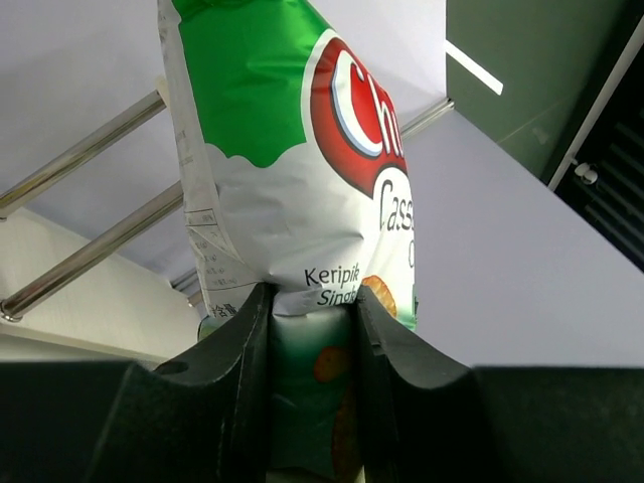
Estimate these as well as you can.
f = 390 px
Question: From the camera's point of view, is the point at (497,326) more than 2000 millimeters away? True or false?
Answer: false

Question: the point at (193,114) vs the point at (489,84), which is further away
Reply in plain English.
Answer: Farther: the point at (489,84)

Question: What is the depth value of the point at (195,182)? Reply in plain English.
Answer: About 119 millimeters from the camera.

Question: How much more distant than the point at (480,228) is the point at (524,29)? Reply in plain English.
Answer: It's 330 millimeters farther away.

